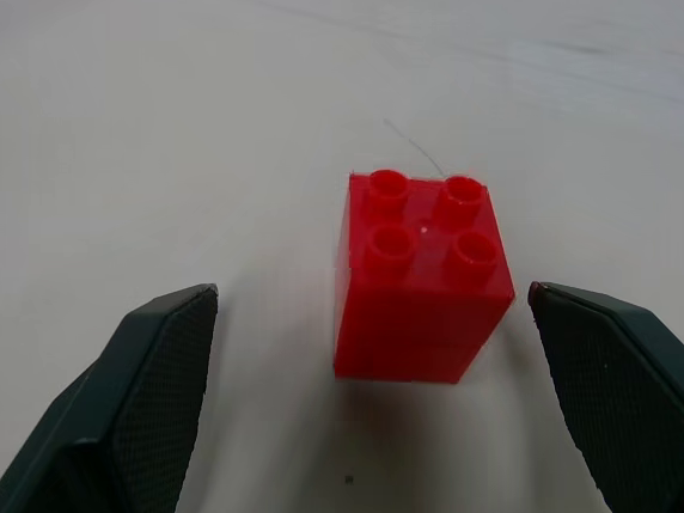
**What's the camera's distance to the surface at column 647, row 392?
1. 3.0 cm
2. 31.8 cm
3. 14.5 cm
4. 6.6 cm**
4.

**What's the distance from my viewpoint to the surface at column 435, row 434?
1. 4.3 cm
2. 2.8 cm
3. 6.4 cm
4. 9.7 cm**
4.

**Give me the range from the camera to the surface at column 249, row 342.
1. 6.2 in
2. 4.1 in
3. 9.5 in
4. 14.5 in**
2.

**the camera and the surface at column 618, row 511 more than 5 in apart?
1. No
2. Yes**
1.

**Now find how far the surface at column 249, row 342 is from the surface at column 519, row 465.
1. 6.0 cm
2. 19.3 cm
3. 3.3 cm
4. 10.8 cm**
1.

